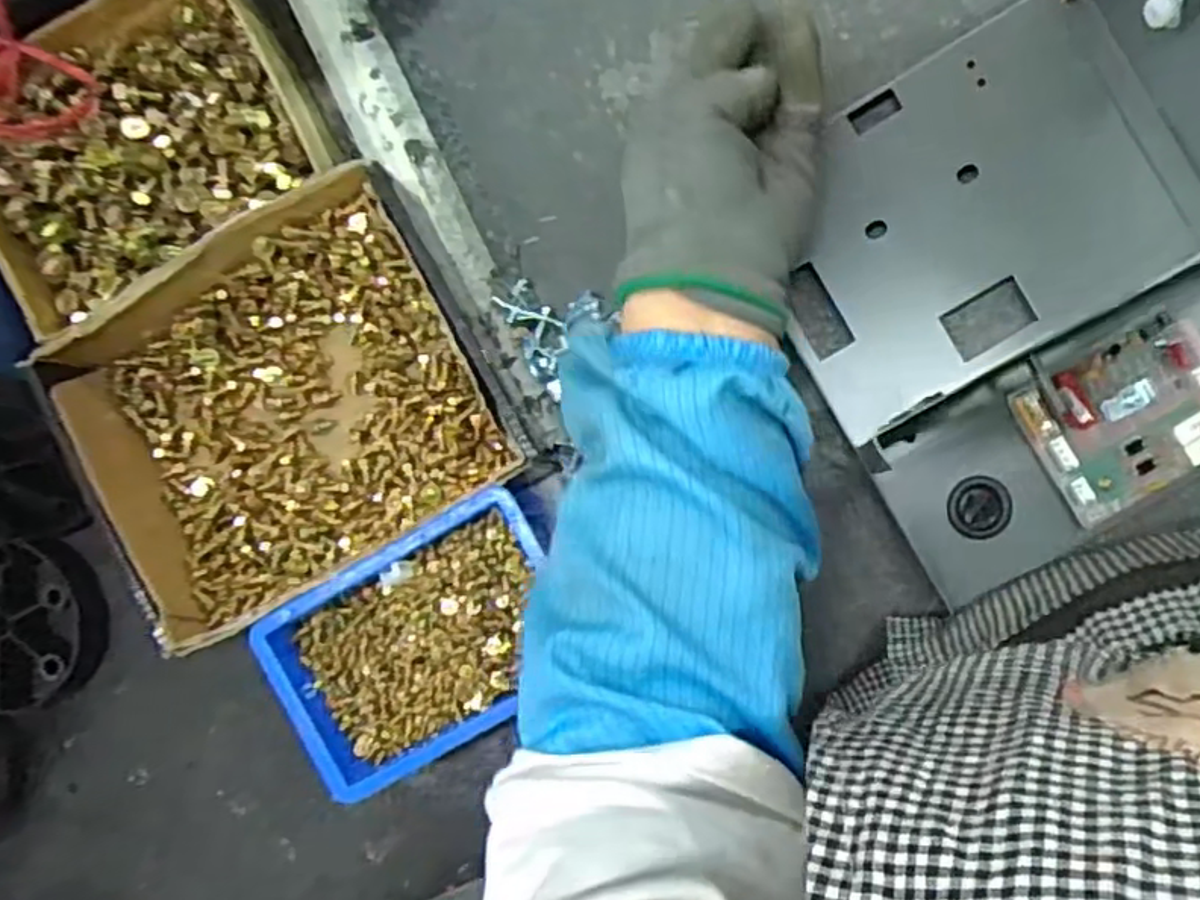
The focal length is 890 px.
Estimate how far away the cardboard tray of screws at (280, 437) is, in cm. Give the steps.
Edges: (94, 500), (447, 299)
Actual span: about 20.1 cm
Apparent span = sqrt((447 - 94)^2 + (500 - 299)^2) = 406 px
Depth = focal length * actual span / apparent span = 890 * 20.1 / 406 = 44.1 cm
